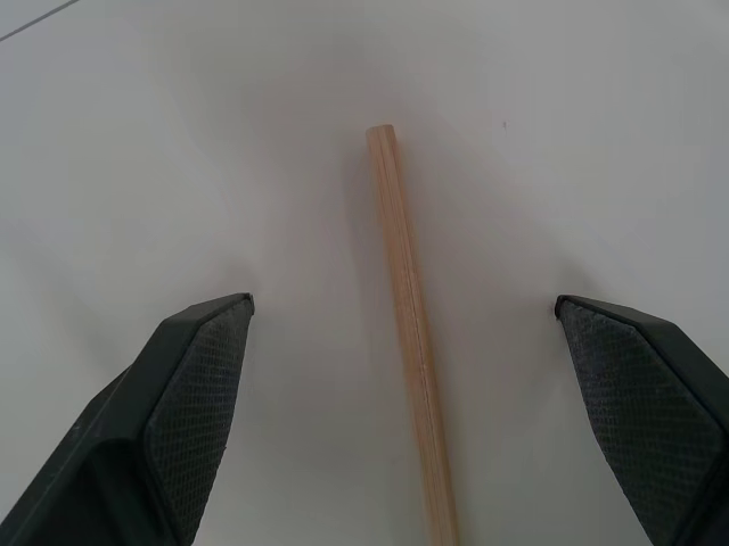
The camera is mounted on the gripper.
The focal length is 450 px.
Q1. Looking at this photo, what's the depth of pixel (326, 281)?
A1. 104mm

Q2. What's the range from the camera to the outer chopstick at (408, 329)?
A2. 96mm

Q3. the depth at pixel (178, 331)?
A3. 71mm

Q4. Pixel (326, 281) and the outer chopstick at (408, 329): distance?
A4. 22mm

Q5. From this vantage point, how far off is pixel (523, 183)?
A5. 104mm

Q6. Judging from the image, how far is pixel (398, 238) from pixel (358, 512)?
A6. 59mm

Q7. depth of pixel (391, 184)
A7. 101mm

